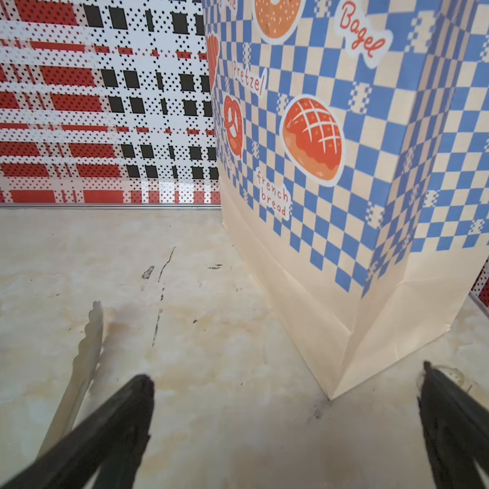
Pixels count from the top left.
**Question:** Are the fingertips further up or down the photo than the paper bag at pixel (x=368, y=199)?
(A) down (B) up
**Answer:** (A)

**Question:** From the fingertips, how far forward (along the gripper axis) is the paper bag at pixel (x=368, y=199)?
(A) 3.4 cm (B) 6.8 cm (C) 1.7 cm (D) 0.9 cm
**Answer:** (B)

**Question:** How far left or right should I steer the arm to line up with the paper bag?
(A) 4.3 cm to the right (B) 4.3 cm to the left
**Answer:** (A)

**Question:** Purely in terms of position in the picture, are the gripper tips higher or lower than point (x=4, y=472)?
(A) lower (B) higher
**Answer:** (B)

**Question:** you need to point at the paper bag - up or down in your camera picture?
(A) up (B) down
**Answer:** (A)

